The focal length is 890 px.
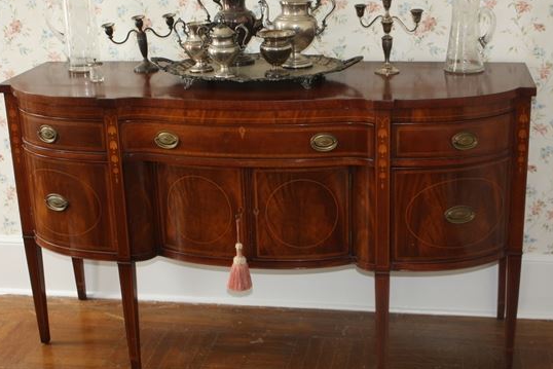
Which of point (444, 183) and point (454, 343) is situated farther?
point (454, 343)

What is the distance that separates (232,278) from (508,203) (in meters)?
0.86

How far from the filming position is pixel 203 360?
9.90ft

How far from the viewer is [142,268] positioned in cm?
345

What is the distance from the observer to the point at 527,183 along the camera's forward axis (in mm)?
3127

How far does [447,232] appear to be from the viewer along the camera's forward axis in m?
2.63

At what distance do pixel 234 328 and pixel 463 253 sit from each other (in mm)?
962

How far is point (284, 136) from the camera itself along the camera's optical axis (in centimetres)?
256

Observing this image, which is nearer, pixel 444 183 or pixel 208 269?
pixel 444 183

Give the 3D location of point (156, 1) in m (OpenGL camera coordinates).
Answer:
(-0.42, 0.64, -3.15)

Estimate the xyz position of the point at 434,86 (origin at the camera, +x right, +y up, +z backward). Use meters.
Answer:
(0.47, 0.29, -2.64)

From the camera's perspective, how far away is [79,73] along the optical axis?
2.96 metres

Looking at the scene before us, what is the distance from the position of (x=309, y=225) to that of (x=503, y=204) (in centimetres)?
58

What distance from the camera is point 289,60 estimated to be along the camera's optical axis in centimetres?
279

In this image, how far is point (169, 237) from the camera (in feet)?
9.24

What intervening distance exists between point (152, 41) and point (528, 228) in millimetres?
1495

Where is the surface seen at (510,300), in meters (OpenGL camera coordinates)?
(0.73, -0.36, -2.77)

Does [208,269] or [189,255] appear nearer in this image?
[189,255]

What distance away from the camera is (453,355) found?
9.79ft

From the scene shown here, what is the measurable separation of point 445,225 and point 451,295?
2.31 feet

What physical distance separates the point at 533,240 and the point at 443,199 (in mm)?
736
